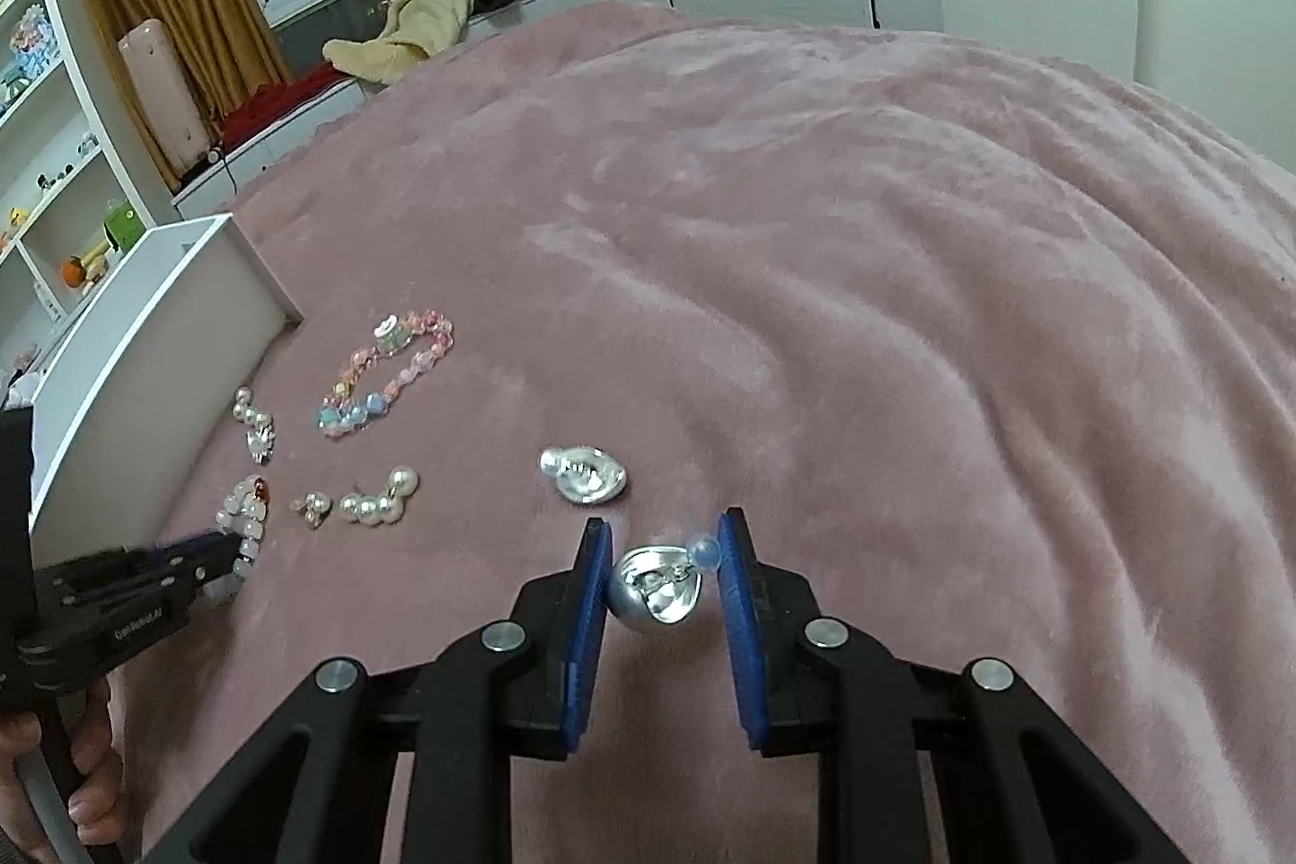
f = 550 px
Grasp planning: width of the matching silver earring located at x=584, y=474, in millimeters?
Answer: That'd be about 21 mm.
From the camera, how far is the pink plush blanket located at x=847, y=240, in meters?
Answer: Maybe 0.223 m.
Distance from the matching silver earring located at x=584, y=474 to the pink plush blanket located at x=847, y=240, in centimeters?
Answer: It comes to 14.6 cm.
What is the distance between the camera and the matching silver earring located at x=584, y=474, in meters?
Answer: Depth: 0.181 m.
